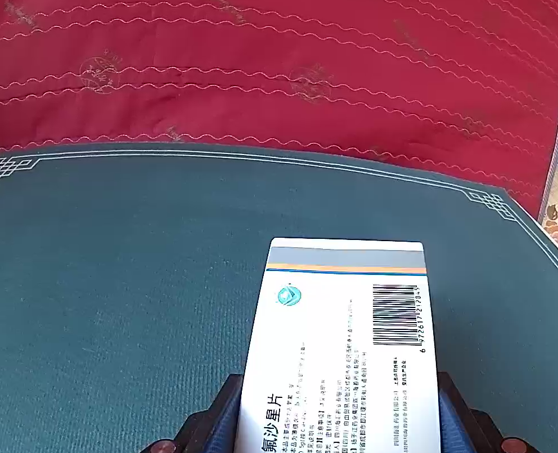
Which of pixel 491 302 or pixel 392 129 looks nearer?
pixel 491 302

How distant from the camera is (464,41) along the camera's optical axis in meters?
0.516

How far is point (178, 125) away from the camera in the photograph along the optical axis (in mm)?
487

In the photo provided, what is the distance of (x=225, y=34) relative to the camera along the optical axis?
1.483 feet

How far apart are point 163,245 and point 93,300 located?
7.0cm

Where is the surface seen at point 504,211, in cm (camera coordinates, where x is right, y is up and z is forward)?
(31.7, 3.3, 42.2)

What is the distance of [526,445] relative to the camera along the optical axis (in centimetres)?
6.1

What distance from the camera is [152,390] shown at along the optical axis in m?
0.154

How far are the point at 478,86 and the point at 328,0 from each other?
0.322 m

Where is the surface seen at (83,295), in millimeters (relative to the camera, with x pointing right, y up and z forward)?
(-130, -38, 198)

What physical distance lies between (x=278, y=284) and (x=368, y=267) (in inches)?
1.47

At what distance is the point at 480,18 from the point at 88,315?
2.455ft

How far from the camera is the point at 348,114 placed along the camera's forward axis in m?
0.523

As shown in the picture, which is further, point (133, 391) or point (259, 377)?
point (133, 391)

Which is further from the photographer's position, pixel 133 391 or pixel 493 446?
pixel 133 391

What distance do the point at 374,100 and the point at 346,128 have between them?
2.67 inches

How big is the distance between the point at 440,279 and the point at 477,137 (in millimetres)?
459

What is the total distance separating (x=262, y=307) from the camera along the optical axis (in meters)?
0.132

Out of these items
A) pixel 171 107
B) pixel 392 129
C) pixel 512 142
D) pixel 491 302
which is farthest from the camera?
pixel 512 142

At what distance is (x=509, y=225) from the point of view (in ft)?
1.266

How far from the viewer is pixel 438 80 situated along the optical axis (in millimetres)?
530

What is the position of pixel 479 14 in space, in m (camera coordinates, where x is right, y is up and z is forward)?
(0.354, 0.441, 0.503)

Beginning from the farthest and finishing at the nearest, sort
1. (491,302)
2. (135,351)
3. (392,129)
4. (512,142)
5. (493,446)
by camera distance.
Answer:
1. (512,142)
2. (392,129)
3. (491,302)
4. (135,351)
5. (493,446)
